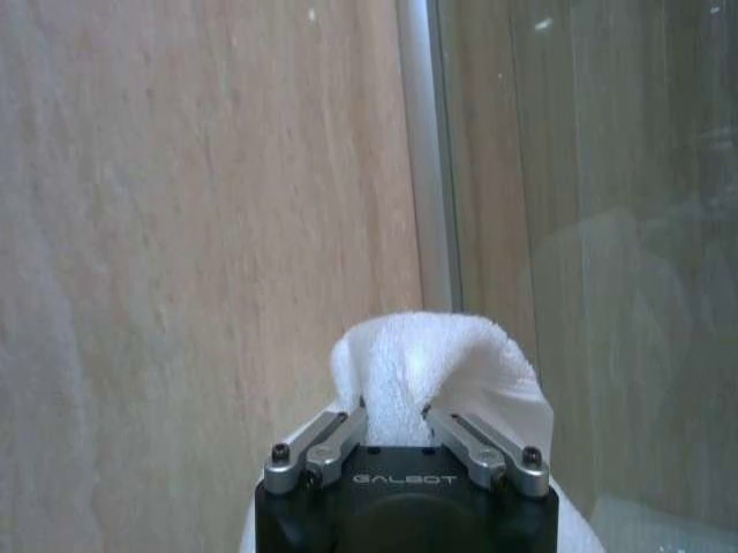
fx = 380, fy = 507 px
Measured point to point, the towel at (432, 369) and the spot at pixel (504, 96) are 29.6 cm apart.
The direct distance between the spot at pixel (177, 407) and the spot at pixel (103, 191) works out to 10.5 cm.
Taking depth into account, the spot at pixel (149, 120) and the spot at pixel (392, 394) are 19.2 cm apart.
